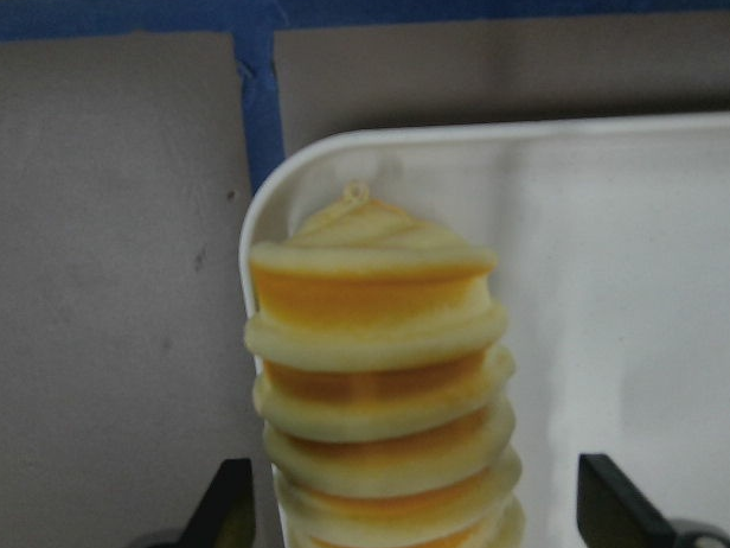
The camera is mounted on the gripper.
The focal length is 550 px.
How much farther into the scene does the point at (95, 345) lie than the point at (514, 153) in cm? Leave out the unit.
3.4
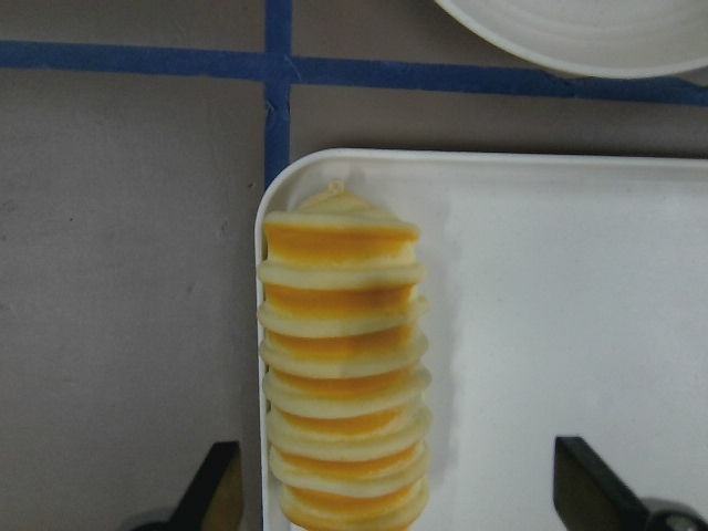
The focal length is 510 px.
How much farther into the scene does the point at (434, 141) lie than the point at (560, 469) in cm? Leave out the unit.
6.4
